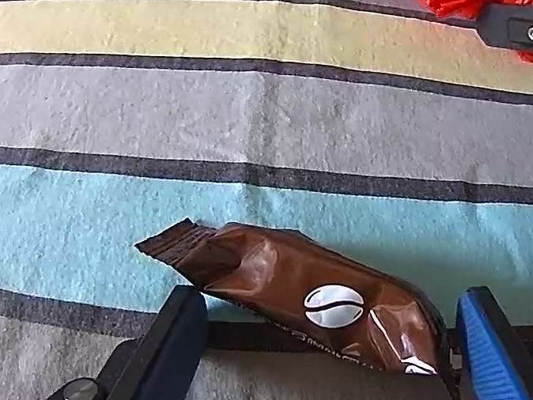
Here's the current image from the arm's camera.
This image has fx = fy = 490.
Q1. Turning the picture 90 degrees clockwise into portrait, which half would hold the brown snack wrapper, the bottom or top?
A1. bottom

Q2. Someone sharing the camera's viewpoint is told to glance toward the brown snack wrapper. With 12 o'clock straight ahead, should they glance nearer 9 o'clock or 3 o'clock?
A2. 3 o'clock

